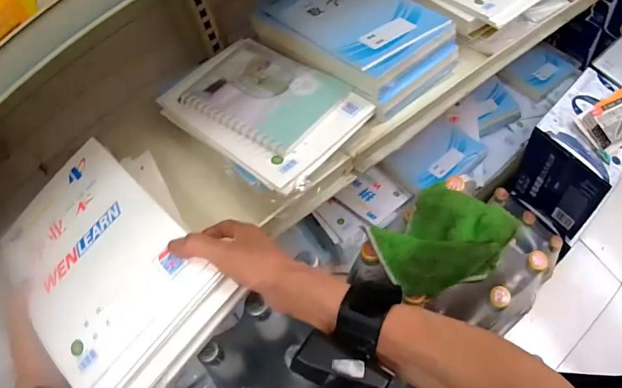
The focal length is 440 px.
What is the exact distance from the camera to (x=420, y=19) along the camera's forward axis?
1.901ft

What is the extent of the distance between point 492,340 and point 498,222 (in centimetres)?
21.1

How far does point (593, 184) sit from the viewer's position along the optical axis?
0.639m

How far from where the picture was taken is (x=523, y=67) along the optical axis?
1.005 m

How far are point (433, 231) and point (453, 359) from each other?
0.227m

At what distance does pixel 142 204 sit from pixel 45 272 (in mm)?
131

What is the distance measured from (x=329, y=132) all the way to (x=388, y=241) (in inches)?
6.08

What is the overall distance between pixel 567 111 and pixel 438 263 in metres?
0.480

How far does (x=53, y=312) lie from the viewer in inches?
14.11

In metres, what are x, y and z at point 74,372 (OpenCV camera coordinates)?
(-0.212, 0.150, 0.323)

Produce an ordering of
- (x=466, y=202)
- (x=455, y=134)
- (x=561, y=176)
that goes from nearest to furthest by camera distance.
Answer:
(x=466, y=202) < (x=561, y=176) < (x=455, y=134)

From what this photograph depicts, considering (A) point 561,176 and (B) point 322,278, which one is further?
(A) point 561,176

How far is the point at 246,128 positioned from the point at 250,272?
246 mm

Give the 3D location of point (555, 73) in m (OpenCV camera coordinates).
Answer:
(0.641, -0.347, 1.005)

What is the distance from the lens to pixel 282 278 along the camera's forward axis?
0.349 meters

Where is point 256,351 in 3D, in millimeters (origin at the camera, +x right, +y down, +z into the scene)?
(-64, 182, 483)

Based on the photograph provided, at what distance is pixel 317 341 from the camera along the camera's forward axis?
0.300 meters

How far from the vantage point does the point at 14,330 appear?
361 mm

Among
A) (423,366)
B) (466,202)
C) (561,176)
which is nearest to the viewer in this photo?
(423,366)

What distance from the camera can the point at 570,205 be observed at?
716 millimetres

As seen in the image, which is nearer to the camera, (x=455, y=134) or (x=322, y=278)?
(x=322, y=278)

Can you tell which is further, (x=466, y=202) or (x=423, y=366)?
(x=466, y=202)

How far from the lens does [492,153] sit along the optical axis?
0.917m
